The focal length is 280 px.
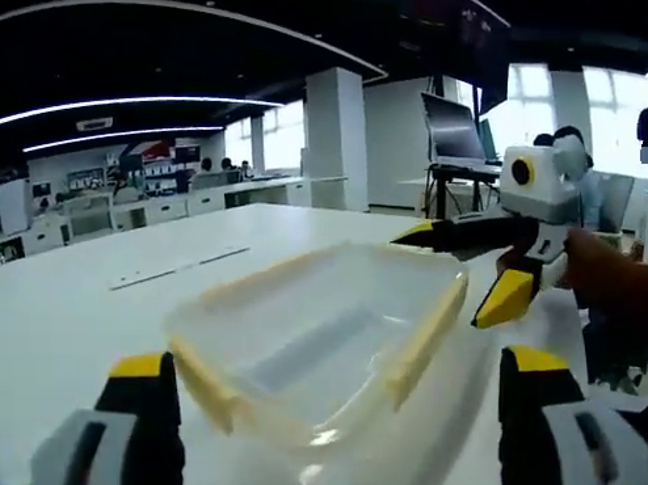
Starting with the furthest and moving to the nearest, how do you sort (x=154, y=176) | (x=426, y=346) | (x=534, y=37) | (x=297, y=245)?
(x=154, y=176), (x=534, y=37), (x=297, y=245), (x=426, y=346)

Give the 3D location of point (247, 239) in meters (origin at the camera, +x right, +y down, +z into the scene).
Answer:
(-0.183, -0.007, 0.645)

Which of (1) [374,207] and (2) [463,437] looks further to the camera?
(1) [374,207]

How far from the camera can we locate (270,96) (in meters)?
5.017

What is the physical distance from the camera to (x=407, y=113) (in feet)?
14.587

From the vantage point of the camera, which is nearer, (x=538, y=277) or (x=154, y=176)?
(x=538, y=277)

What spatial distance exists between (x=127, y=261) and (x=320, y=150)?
13.997ft

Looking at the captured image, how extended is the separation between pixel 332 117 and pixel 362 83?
1350 millimetres

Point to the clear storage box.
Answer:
(323,340)

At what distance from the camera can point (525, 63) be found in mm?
2894

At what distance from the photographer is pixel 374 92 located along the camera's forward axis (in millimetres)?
4737

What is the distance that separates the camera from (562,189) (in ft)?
0.532

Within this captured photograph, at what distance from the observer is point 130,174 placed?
4.395 metres

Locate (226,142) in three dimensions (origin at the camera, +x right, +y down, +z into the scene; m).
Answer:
(-2.257, -2.258, 5.756)

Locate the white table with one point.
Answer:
(41,320)

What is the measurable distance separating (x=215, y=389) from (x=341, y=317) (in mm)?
209

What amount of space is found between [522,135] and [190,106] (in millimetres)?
6412

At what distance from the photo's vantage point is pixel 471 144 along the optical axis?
2.787ft

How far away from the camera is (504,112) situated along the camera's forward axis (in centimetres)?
348.2
